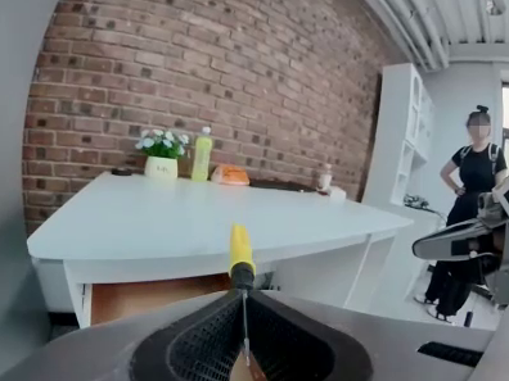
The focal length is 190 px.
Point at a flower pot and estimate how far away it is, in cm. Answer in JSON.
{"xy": [162, 168], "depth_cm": 67.5}
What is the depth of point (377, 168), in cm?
137.4
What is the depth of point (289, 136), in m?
1.042
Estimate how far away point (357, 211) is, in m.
0.747
